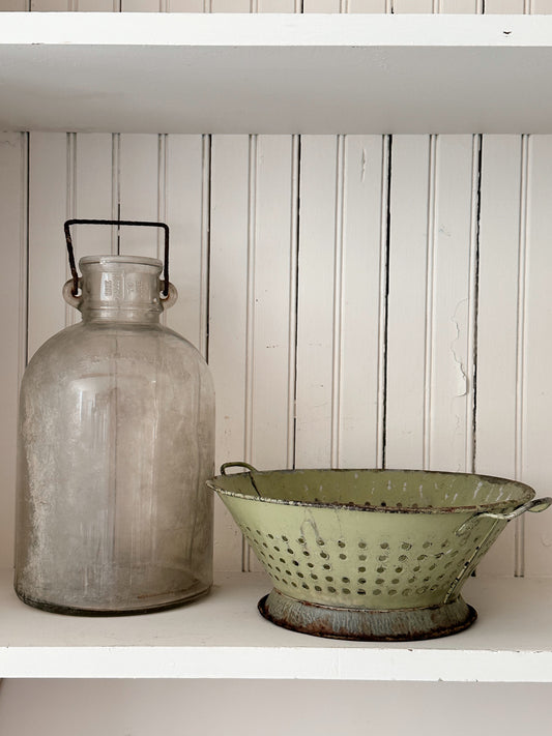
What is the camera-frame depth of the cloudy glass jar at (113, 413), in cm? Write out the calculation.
Opposite edges: (119, 255), (113, 613)
Physical size across the view ≈ 33.9 cm
Size in pixels = √((119 - 113)² + (613 - 255)²) = 358 px
Focal length ≈ 830 px
Depth = focal length · physical size / size in pixels = 830 · 33.9 / 358 = 78.6 cm
